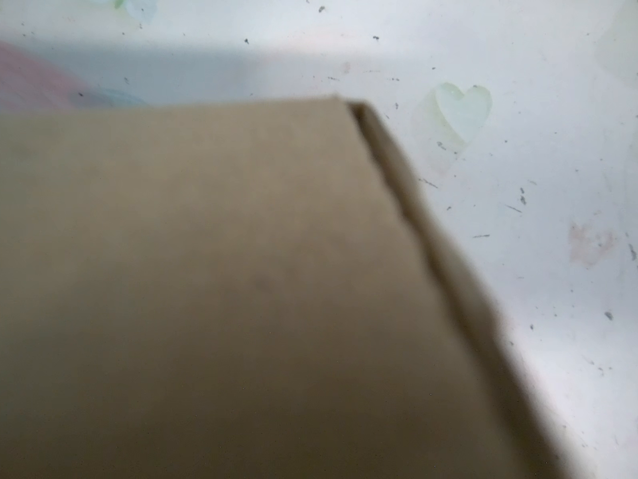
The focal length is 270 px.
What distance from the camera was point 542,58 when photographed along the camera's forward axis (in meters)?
0.171

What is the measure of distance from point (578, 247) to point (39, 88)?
0.994ft

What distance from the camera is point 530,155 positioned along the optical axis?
0.531ft

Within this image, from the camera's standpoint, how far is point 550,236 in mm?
156

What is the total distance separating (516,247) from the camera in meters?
0.154

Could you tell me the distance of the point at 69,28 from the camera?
145 millimetres

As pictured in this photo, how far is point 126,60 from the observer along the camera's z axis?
14.5 cm

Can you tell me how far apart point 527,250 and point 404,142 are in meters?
0.089

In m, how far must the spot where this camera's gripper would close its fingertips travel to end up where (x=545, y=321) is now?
0.141

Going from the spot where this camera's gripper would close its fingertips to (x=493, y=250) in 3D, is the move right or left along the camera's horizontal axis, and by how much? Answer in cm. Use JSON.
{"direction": "right", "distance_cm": 10.0}

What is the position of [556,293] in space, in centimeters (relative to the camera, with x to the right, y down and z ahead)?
(13.3, 2.8, 15.2)

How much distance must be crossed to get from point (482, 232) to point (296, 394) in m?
0.127

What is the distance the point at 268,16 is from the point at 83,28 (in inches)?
3.87

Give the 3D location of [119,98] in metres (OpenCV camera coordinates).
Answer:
(-0.105, -0.069, 0.142)

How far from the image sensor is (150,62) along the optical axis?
0.481 ft

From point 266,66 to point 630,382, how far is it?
0.857ft

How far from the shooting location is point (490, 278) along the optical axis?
15.0cm

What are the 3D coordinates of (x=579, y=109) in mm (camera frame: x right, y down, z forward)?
(157, -73, 169)

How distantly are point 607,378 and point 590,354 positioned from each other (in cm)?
1.5

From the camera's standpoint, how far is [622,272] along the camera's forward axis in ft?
0.519

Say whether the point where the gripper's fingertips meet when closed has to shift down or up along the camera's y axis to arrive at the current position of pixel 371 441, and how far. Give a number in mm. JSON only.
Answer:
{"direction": "down", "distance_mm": 18}

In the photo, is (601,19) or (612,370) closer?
(612,370)

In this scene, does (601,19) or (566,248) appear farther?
(601,19)

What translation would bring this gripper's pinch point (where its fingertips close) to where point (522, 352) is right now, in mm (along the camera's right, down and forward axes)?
(113, 3, 54)
